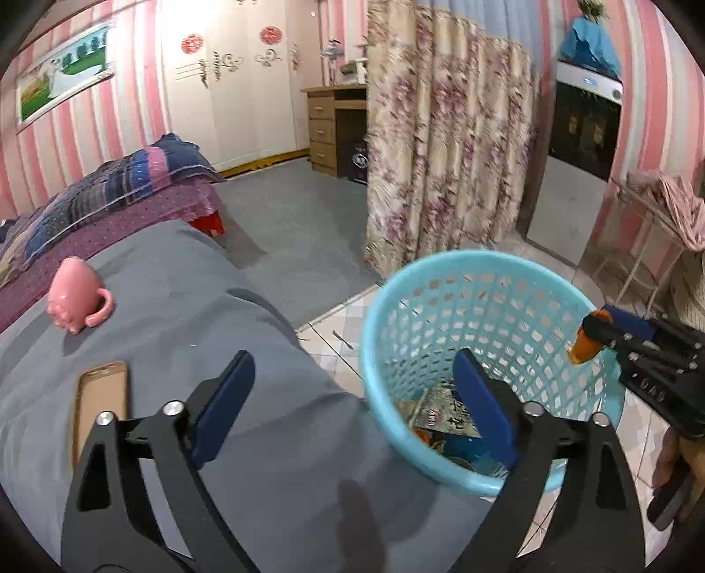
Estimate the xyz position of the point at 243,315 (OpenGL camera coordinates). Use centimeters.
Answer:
(-9.9, -3.2, -23.3)

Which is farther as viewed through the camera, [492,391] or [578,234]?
[578,234]

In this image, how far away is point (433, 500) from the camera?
0.370 feet

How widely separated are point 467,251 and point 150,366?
1.110 ft

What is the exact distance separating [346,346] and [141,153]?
6.014ft

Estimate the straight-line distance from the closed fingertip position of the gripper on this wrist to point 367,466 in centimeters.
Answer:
7.6

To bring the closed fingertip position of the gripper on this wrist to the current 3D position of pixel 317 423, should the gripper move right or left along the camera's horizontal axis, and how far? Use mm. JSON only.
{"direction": "left", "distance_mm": 22}

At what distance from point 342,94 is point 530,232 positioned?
153.2cm

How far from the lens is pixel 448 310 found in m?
0.316

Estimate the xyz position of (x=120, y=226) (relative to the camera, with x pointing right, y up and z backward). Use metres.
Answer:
(-0.957, 0.224, -0.808)

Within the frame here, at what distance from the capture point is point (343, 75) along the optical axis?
1.877 meters

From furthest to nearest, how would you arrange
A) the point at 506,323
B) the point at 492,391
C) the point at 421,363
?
the point at 421,363 > the point at 506,323 > the point at 492,391

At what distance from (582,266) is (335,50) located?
2.291 m

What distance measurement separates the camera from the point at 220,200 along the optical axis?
1057mm

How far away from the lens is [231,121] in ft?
6.590

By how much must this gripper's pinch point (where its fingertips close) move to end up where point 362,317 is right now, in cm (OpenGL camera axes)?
(3.6, -8.8, -77.8)

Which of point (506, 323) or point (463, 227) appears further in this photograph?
point (463, 227)

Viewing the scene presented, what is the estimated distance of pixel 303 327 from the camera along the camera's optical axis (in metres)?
0.880

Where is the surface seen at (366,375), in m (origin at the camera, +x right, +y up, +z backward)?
(0.010, -0.063, -0.173)

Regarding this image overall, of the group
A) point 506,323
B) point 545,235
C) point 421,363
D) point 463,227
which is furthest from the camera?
point 545,235

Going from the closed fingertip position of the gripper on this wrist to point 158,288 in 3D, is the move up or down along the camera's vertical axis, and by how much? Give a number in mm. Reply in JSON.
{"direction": "up", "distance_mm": 26}

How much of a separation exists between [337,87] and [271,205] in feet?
3.126

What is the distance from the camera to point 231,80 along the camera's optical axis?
177.3 cm

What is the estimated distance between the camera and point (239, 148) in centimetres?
219.9

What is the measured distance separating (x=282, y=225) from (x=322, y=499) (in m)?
1.448

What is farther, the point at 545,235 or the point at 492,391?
the point at 545,235

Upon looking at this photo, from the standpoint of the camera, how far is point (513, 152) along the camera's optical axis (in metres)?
0.883
